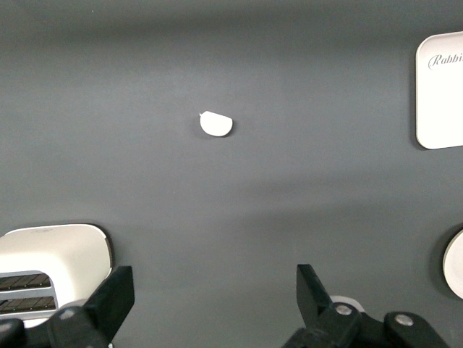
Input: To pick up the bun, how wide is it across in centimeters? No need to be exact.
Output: 4 cm.
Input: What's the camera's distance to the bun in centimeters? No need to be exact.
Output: 54 cm.
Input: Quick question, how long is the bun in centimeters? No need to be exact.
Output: 6 cm.
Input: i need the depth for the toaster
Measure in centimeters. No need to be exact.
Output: 45 cm.
